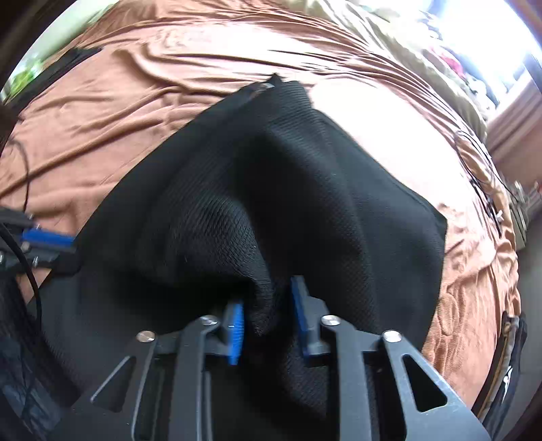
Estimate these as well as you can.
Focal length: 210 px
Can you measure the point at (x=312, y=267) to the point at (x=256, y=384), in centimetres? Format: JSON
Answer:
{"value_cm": 8.1}
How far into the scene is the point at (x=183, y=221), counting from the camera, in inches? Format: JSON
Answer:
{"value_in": 3.9}
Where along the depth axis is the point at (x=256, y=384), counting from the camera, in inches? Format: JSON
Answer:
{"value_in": 4.2}
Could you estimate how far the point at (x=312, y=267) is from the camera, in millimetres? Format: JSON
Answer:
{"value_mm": 109}
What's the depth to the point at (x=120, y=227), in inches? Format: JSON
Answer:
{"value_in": 4.6}
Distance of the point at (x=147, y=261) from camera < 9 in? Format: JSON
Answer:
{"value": true}
